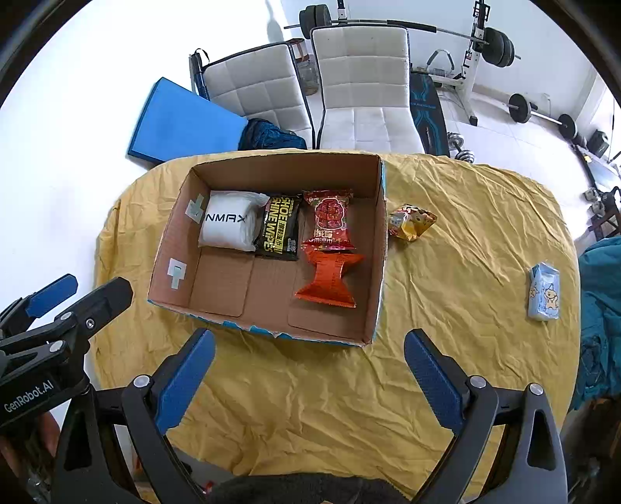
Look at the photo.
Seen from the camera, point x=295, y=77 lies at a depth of 69.6 centimeters.
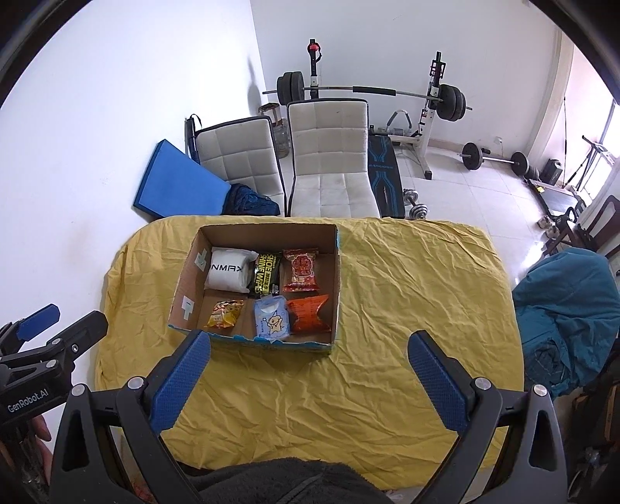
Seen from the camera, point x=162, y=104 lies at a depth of 66.5 centimeters.
